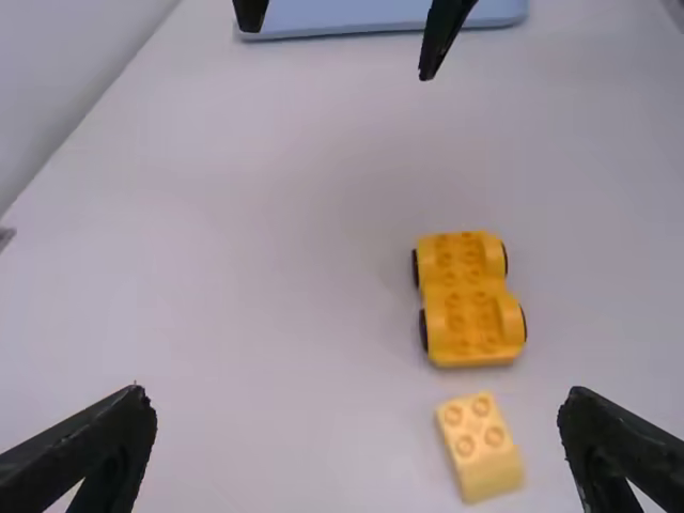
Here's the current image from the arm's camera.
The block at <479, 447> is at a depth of 0.210 metres.
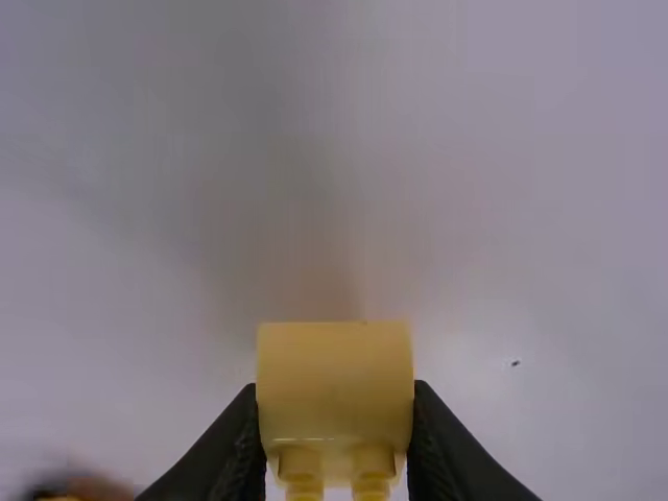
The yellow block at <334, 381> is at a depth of 0.081 metres.
